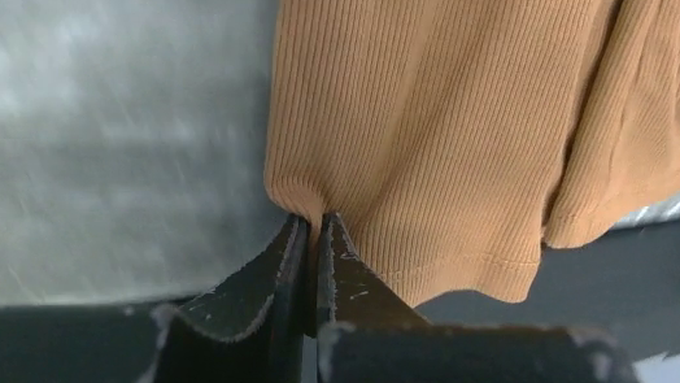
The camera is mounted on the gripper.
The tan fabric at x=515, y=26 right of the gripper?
Yep
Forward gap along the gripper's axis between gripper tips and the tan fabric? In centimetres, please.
About 4.1 cm.
